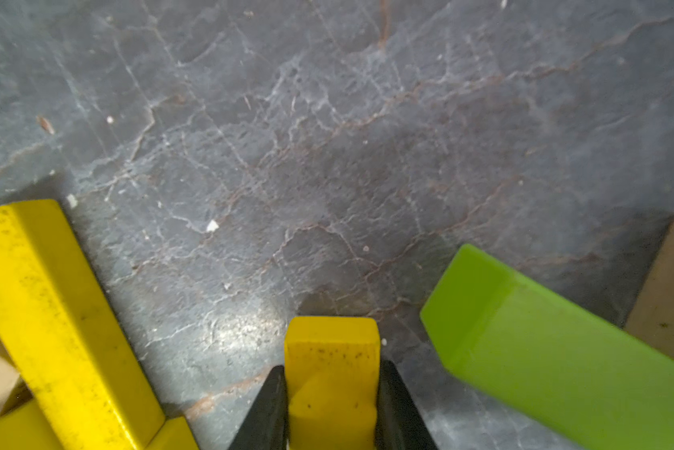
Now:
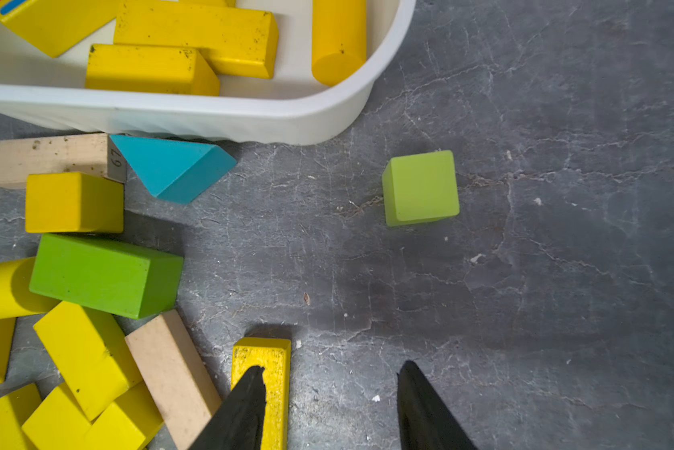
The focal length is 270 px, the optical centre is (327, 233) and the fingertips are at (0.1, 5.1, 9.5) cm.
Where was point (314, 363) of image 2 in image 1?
[106, 217]
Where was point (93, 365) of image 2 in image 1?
out of view
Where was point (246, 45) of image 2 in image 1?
out of view
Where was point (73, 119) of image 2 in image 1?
out of view
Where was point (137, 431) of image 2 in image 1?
out of view
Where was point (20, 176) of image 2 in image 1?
out of view
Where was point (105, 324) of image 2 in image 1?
out of view
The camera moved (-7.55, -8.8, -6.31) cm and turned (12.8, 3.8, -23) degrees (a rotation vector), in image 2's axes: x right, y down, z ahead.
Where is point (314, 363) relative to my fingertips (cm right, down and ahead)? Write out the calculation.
In image 1: (106, 217)
Lens distortion: small
Without the rotation = (106, 217) rotated by (-12.8, -3.8, 23) degrees = (94, 185)
Parallax in x = 94 - 314 = -220 px
Pixels from centre = 94 - 327 = -233 px
Depth = (focal length * move right - pixels from centre * move ahead) / parallax = (270 * (-7.55) - (-233) * (-6.31)) / (-220) = (-2038.5 - 1470.23) / (-220) = -3508.73 / (-220) = 15.9 cm
Right of the camera ~ -0.8 cm
Down from the camera ~ 7.2 cm
From the fingertips = (right, down, depth) - fingertips = (-0.8, 7.2, 15.9) - (0.1, 5.1, 9.5) = (-0.9, 2.1, 6.4) cm
If I closed now, would that point be between the fingertips? no
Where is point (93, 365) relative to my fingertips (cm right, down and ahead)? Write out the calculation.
In image 1: out of view, so can't triangulate
Estimated depth ~ 14.8 cm
Right of the camera ~ -12.9 cm
Down from the camera ~ 6.8 cm
From the fingertips = (right, down, depth) - fingertips = (-12.9, 6.8, 14.8) - (0.1, 5.1, 9.5) = (-13.0, 1.7, 5.3) cm
If I closed now, would that point be between the fingertips? no
